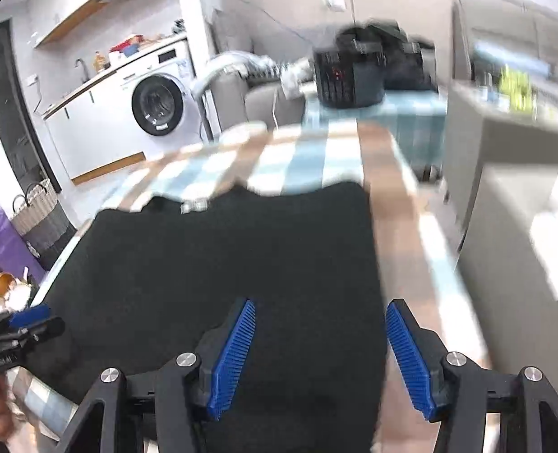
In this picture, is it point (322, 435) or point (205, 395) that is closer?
point (205, 395)

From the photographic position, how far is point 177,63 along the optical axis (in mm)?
1777

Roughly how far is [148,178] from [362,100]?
2.755 feet

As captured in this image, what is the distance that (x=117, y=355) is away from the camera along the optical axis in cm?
25.2

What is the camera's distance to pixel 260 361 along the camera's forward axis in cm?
21.5

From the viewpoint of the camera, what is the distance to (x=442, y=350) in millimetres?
70

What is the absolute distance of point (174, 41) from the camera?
66.95 inches

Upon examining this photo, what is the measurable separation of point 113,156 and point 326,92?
2406 millimetres

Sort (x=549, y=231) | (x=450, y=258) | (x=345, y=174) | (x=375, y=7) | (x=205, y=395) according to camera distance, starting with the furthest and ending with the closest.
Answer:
(x=375, y=7) > (x=345, y=174) > (x=450, y=258) > (x=549, y=231) > (x=205, y=395)

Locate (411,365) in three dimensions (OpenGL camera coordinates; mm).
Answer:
(42, -45, -74)

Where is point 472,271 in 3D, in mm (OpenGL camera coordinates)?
(313, -72, -365)

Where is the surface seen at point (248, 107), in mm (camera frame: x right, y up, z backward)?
(-225, 808, -1754)

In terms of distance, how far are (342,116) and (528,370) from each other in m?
1.102

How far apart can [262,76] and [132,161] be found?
1.589 meters

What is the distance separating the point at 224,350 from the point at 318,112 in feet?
3.645

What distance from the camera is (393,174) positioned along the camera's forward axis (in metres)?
0.429

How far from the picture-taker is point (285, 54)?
221.9 cm

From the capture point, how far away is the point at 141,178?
655 mm

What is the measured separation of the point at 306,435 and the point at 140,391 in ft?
0.500

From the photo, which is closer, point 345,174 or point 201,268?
point 201,268

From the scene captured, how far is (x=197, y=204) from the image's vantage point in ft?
1.531

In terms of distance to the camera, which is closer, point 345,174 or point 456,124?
point 345,174

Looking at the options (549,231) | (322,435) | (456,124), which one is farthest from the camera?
(456,124)
